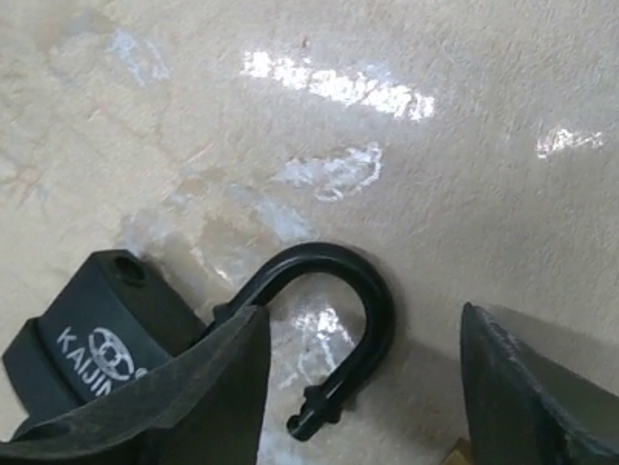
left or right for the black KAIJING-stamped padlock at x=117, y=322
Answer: left
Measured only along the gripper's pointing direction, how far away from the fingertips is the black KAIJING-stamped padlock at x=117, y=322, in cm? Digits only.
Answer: 0.8
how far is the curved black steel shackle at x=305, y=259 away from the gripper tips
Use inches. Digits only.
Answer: 1.0
